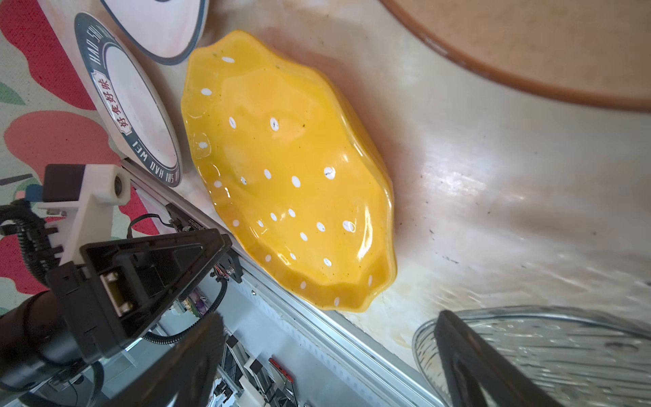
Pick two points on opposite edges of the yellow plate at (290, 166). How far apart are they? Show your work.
Actual size ≈ 17.1 cm
Edges: (216, 43), (369, 304)
Size in the image = √((369 − 216)² + (304 − 43)²) = 303 px
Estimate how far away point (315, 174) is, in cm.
14.7
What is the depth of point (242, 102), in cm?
15.6
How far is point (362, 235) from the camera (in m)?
0.148
